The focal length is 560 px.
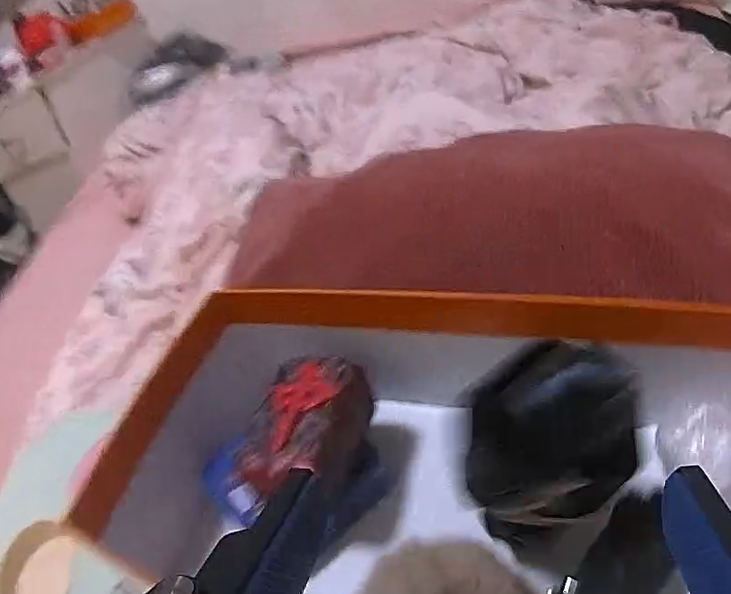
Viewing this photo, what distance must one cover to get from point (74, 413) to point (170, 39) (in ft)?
3.910

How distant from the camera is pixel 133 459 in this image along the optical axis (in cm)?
20.6

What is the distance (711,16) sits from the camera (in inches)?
31.83

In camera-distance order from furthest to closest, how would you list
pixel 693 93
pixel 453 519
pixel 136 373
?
pixel 693 93 > pixel 136 373 > pixel 453 519

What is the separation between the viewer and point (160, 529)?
212mm

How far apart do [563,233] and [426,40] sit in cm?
81.1

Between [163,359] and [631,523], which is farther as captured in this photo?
[163,359]

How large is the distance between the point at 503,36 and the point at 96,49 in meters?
0.988

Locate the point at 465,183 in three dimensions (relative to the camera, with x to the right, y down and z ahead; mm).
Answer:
(47, -55, 261)

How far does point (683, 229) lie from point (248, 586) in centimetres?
22.1

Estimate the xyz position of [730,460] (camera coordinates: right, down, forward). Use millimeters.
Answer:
(133, 61, 168)

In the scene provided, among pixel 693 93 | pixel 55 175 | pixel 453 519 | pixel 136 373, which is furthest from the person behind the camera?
pixel 55 175

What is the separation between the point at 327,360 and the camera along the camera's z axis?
8.56 inches

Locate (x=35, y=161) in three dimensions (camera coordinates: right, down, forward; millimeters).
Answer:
(-849, -340, 1202)

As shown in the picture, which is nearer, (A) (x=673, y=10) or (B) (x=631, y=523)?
(B) (x=631, y=523)

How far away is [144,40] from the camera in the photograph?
4.298 ft

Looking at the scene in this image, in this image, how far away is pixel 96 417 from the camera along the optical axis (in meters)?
0.323

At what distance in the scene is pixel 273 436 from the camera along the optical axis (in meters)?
0.195

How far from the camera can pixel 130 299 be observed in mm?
603

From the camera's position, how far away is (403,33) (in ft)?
3.569

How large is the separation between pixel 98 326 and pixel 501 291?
50.7 centimetres

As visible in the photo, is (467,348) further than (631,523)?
Yes

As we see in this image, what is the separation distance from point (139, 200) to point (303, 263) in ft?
2.455
